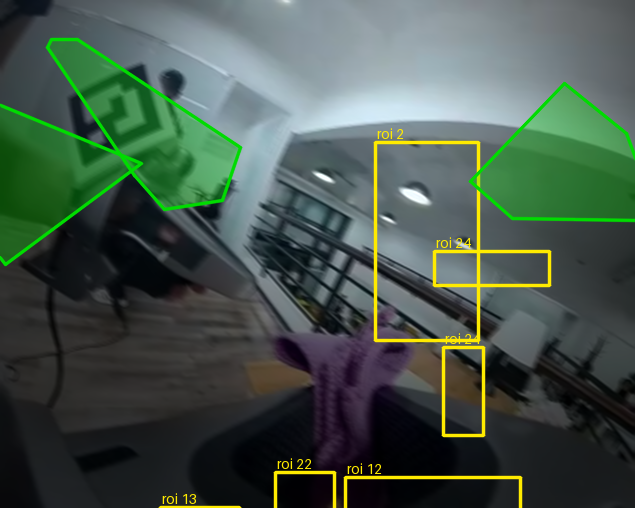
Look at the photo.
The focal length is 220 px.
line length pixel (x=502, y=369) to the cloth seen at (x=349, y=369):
38.8 inches.
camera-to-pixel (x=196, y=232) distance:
5.8 inches.
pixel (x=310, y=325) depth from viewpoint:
82.2 inches.
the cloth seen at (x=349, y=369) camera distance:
3.7 inches.
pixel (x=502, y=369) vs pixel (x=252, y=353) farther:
Pixel (x=252, y=353).
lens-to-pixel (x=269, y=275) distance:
119.4 inches.
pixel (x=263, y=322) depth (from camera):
80.9 inches.
